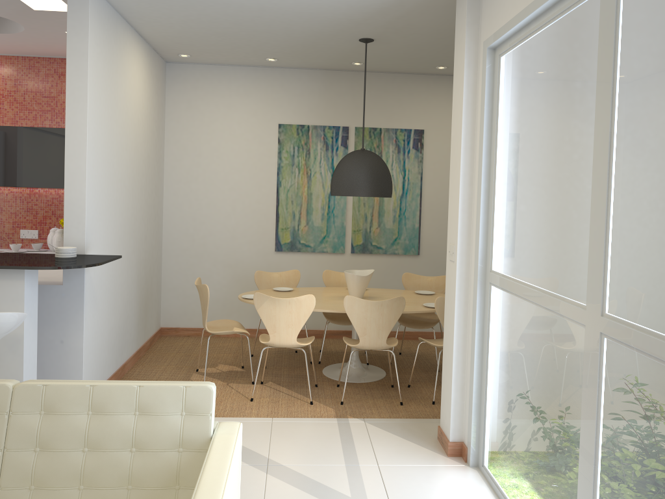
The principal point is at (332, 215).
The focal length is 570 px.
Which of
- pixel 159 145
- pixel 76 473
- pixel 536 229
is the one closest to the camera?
pixel 76 473

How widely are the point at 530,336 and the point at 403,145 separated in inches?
164

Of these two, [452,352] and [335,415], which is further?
[335,415]

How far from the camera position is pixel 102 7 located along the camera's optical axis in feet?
14.7

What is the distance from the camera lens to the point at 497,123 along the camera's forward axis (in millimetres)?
3530

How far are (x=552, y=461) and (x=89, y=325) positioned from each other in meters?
3.37

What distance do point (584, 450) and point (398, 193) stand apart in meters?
4.68

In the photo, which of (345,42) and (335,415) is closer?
(335,415)

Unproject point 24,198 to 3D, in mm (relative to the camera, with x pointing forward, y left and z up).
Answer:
(6612, 3544, 196)

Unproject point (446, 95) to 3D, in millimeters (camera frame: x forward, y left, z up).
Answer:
(6884, -1365, 1440)

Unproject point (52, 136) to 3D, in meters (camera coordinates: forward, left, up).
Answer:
(6.27, 3.05, 0.87)

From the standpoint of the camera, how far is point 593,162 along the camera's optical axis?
7.73 feet

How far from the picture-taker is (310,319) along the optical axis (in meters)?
6.87

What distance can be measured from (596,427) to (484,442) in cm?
144

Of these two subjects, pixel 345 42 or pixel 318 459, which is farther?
pixel 345 42

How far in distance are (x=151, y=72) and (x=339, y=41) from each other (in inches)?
79.2

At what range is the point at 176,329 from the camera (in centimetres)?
676

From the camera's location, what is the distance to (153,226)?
6.28 meters

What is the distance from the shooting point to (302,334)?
686cm

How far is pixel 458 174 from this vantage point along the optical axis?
379 cm

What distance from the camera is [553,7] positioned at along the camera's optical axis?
2772mm

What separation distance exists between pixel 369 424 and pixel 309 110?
378 cm

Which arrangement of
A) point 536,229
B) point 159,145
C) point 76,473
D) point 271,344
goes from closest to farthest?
point 76,473, point 536,229, point 271,344, point 159,145
